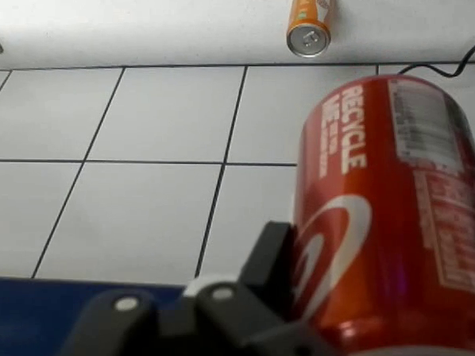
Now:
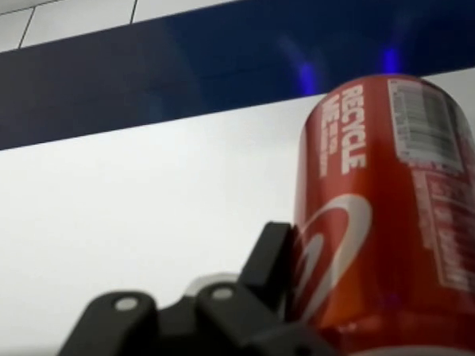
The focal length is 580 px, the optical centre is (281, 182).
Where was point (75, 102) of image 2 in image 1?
out of view
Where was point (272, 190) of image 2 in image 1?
out of view
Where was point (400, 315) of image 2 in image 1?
on the gripper
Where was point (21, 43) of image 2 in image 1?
out of view
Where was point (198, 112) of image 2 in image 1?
out of view
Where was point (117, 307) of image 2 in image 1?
on the gripper
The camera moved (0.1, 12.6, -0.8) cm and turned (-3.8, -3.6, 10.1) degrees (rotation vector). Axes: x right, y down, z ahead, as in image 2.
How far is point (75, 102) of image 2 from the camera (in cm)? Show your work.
Same point in image 1: out of view, so can't triangulate
Depth by eye ≈ 26.8 cm
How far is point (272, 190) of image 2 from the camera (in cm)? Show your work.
Same point in image 1: out of view, so can't triangulate
Depth by eye ≈ 28.0 cm
